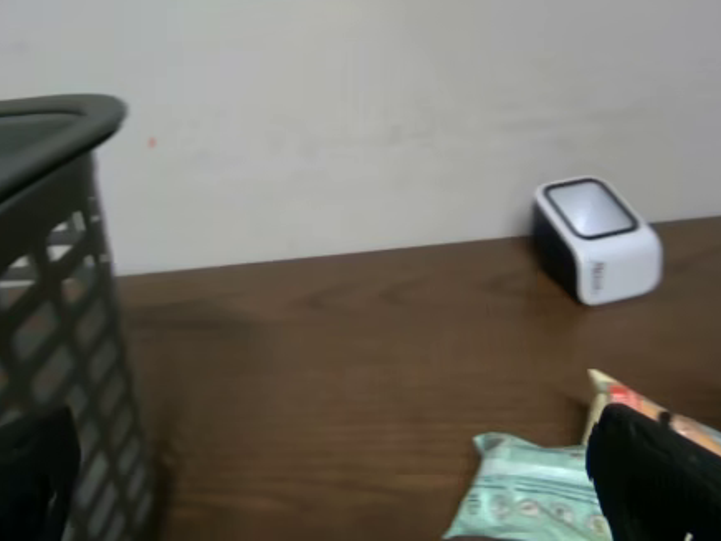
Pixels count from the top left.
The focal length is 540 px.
the green packet along-axis offset from the gripper tips	14.1 centimeters
the snack bag seen at 611,389 along-axis offset from the gripper tips	19.3 centimeters
the green packet sideways distance from gripper	right: 11.6 centimeters
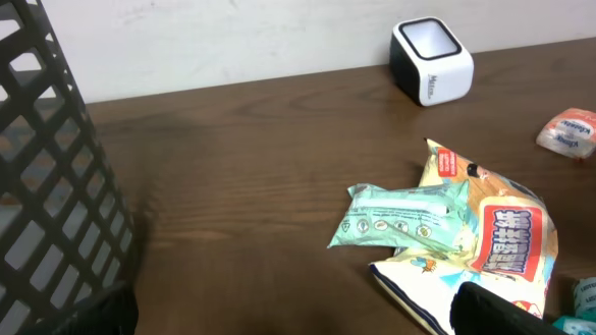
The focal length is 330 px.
the snack bag seen at 573,133 along-axis offset from the gripper tips	28.8 centimeters
the green packet along-axis offset from the gripper tips	17.2 centimeters
the green packet sideways distance from gripper	right: 10.5 centimeters
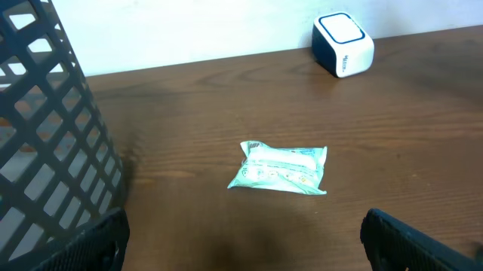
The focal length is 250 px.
the green packet along-axis offset from the gripper tips	19.6 centimeters
the green packet sideways distance from gripper	right: 5.0 centimeters
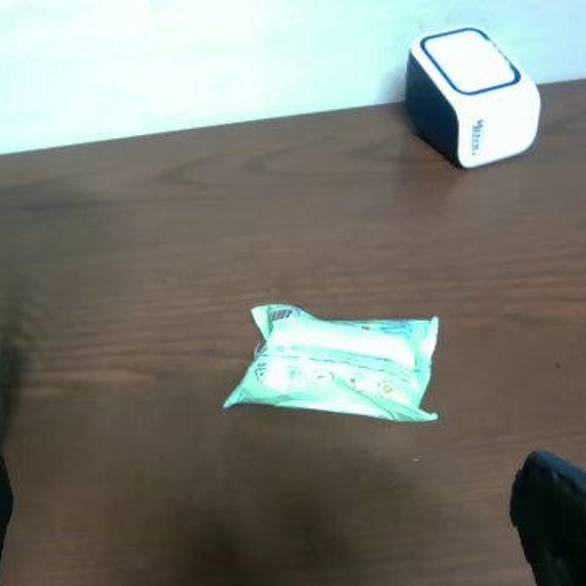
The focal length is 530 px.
the green packet along-axis offset from the gripper tips	19.6 centimeters
the green packet sideways distance from gripper	right: 5.0 centimeters
